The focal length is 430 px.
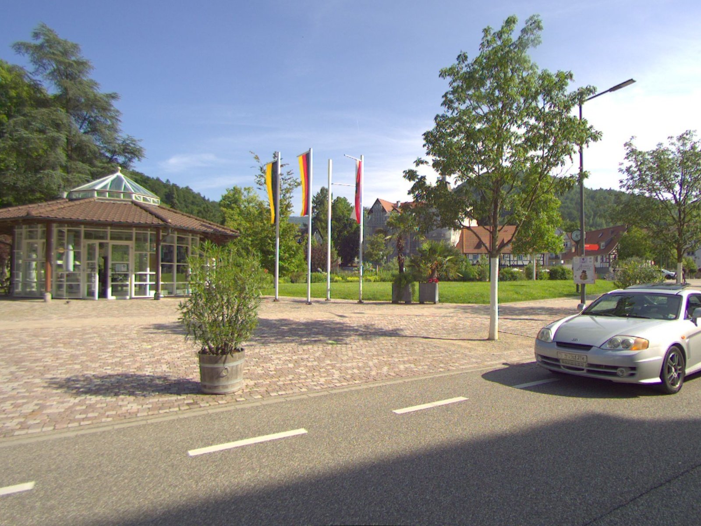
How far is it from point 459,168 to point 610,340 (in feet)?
19.0

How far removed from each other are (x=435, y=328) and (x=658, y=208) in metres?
11.9

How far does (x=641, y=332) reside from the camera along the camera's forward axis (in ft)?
18.3

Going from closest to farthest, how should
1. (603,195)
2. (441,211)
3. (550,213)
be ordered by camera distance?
(441,211) < (603,195) < (550,213)

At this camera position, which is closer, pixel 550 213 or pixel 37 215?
pixel 37 215

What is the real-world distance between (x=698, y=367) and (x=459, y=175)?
648 cm

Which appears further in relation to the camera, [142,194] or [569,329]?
[142,194]

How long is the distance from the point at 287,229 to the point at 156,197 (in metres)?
8.56

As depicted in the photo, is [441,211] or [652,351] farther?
[441,211]

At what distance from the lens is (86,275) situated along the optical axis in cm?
2298

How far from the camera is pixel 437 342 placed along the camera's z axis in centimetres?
922

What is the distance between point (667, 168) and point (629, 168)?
61.8 inches

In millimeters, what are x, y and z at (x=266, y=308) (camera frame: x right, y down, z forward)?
(-2963, 1546, 15375)

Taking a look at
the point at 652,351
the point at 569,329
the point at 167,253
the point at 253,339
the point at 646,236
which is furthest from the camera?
the point at 167,253

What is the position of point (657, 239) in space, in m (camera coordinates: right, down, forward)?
(12.81, -0.95, 17.51)

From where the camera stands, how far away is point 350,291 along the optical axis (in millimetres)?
24631

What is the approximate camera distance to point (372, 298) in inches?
853

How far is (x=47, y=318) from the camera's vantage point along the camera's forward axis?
39.2 ft

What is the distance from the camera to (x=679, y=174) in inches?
640

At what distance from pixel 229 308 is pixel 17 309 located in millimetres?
13461

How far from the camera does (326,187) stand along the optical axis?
22.6m

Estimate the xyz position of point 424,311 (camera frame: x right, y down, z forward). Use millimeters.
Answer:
(2598, 1623, 14875)

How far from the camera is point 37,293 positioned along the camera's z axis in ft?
66.2
